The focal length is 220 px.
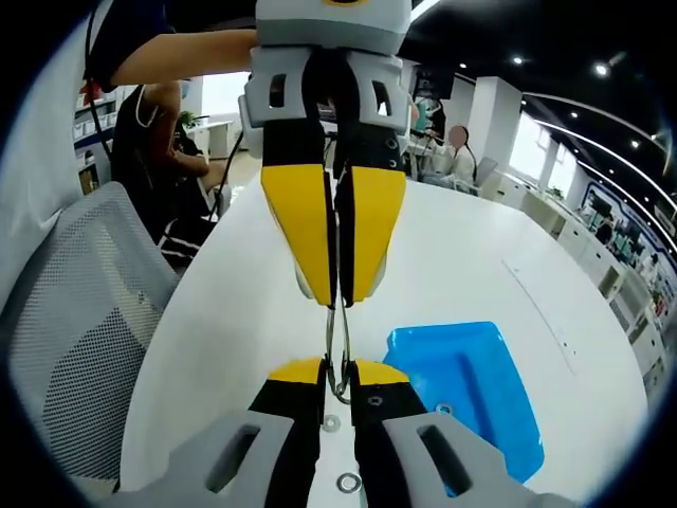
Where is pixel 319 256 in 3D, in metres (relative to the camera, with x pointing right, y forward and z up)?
(-0.006, 0.070, 0.001)

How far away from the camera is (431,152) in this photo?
6.567ft

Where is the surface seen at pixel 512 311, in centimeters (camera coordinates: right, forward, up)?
(27.5, 27.3, -8.4)

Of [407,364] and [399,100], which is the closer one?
[399,100]

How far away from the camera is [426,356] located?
195mm

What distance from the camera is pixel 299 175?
6.8 centimetres

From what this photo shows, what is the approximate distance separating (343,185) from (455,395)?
21.5 cm

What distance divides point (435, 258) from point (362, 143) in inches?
12.74

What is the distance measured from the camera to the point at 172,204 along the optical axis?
67.5 cm

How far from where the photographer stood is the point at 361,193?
0.238 ft

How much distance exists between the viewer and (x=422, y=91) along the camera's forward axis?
142.2 cm

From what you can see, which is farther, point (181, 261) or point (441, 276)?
point (181, 261)

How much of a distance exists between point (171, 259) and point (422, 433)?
0.85m

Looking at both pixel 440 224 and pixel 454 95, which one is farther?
pixel 454 95

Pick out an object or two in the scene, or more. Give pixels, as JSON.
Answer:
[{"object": "tweezers", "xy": [330, 337]}]

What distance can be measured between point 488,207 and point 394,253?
59.8cm

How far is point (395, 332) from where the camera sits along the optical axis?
0.17 meters

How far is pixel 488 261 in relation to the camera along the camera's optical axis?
0.38 m
